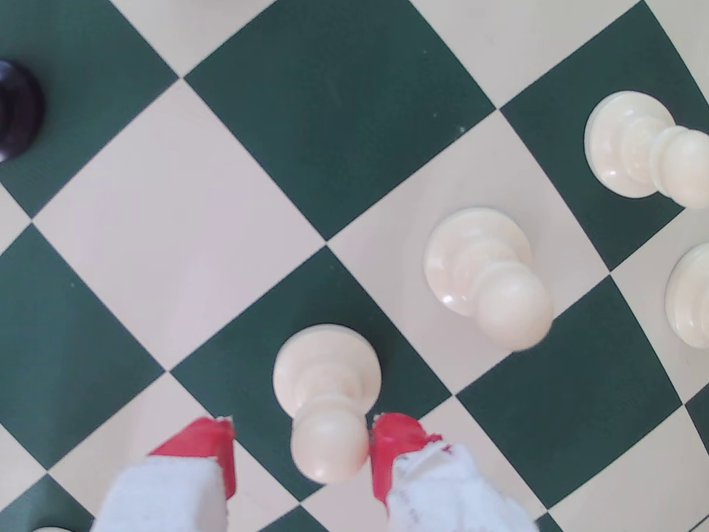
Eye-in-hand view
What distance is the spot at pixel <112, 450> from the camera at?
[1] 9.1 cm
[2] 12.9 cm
[2]
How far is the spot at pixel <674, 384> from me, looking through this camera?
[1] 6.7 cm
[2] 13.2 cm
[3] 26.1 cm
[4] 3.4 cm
[2]
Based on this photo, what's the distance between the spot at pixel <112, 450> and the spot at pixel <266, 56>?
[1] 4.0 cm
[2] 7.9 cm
[2]
